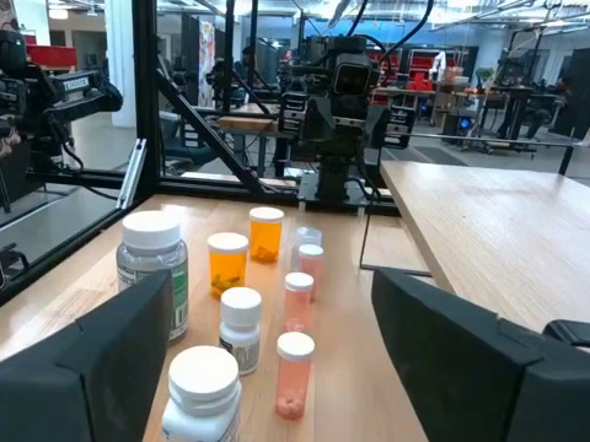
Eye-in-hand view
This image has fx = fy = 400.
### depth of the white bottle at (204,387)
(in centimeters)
20.5

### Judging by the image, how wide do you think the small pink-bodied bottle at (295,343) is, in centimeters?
2.1

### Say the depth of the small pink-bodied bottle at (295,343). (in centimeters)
27.5

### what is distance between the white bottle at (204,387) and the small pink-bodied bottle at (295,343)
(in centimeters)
9.0

